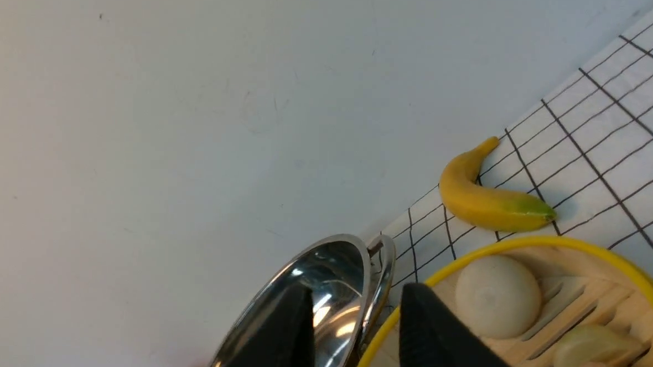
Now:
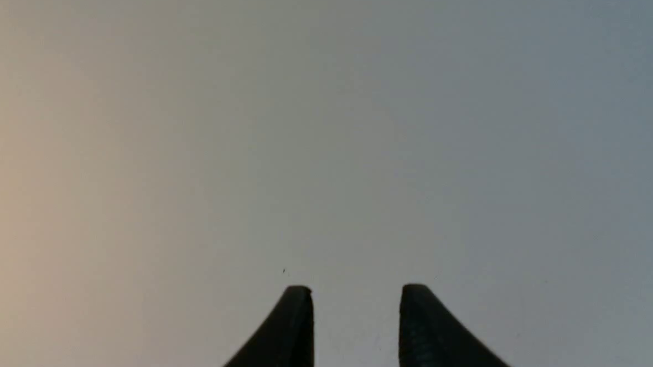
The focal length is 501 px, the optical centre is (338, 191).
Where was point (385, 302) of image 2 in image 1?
[226, 45]
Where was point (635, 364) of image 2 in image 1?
[491, 55]
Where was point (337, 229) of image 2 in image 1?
out of view
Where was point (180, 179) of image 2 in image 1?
out of view
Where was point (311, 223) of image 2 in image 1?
out of view
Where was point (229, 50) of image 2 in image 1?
out of view
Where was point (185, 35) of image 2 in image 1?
out of view
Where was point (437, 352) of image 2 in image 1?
on the gripper
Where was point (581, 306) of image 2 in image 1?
[431, 2]
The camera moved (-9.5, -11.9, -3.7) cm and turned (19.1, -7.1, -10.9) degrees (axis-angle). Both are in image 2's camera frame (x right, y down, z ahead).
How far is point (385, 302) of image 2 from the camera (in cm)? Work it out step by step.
Same point in image 1: (226, 45)
Lens distortion: small
Corrected for the turn = (226, 45) rotated by (-19.1, 7.1, 10.9) degrees = (306, 205)
Disparity in y = 205 - 302 = -97 px
Pixels from centre = 205 - 191 = 14 px
Depth = (focal length · move down - pixels from centre · move ahead) / disparity = (501 · (-11.9) - 14 · (-3.7)) / (-97) = (-5961.9 - (-51.8)) / (-97) = -5910.1 / (-97) = 60.9 cm
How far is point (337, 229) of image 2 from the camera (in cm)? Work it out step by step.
Same point in image 1: out of view, so can't triangulate
Estimated depth ≈ 60.8 cm
